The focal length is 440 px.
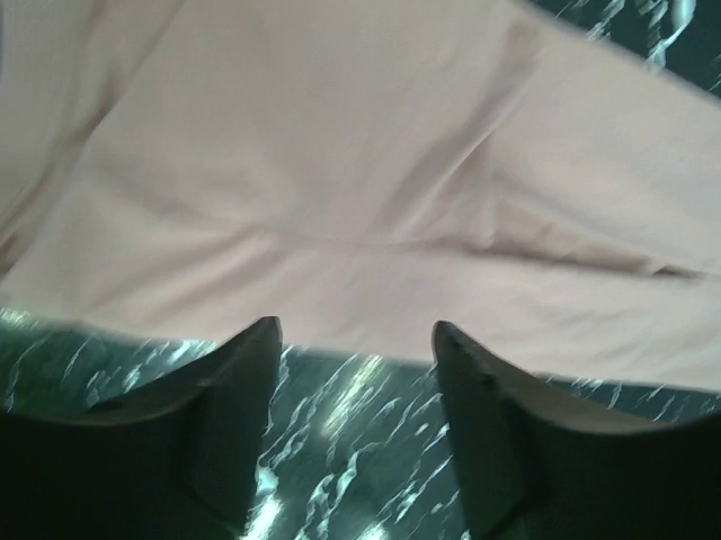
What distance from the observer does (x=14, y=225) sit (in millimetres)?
210

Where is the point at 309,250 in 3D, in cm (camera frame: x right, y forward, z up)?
(-2.9, 24.3, 1.3)

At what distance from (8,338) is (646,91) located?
414 millimetres

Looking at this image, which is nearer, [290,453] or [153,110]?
[153,110]

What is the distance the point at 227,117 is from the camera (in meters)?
0.223

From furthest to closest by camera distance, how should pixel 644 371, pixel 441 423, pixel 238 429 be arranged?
1. pixel 644 371
2. pixel 441 423
3. pixel 238 429

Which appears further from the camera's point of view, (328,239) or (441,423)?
(441,423)

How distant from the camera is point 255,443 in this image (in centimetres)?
11.8

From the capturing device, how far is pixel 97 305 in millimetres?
234

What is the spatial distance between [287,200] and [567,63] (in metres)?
0.194

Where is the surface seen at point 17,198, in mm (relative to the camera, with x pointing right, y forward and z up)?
(-164, 207, 36)

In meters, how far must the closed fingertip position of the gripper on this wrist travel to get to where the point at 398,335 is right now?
0.135

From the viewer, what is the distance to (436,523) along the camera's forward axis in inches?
14.88

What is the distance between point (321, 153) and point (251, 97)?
45 millimetres

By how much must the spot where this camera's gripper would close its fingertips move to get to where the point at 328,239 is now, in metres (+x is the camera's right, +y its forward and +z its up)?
(-0.017, 0.095, 0.039)

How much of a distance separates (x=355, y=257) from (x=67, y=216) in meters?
0.148

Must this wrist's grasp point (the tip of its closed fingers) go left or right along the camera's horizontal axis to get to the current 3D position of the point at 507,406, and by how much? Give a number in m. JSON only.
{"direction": "right", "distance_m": 0.028}

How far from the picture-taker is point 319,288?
251 mm

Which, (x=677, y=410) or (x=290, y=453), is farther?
(x=677, y=410)

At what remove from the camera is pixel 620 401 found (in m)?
0.400

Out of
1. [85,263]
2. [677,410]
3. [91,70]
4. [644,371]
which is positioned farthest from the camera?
[677,410]

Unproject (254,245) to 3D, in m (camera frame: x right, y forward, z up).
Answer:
(-0.059, 0.240, 0.016)

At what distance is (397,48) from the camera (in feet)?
0.772

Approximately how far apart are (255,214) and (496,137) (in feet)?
0.494

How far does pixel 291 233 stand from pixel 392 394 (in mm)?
147

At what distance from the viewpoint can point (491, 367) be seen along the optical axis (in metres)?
0.102

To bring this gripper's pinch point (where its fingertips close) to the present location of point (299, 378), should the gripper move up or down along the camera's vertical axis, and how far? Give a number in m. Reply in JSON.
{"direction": "down", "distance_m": 0.049}
